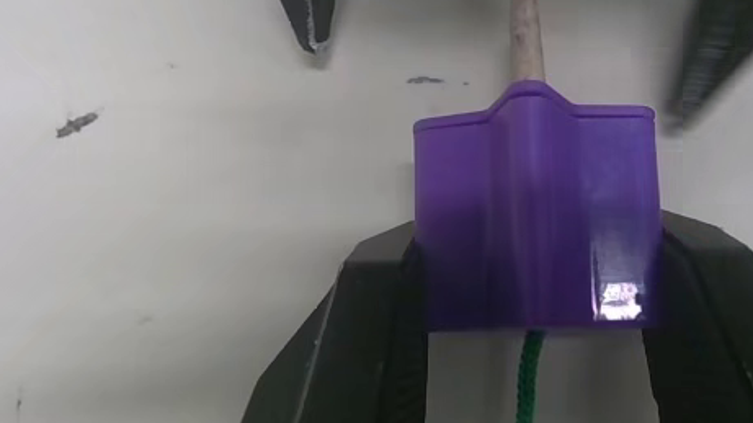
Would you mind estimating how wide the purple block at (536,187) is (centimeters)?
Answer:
roughly 3.2 centimeters
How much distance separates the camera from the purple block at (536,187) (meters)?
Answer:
0.078 meters from the camera.
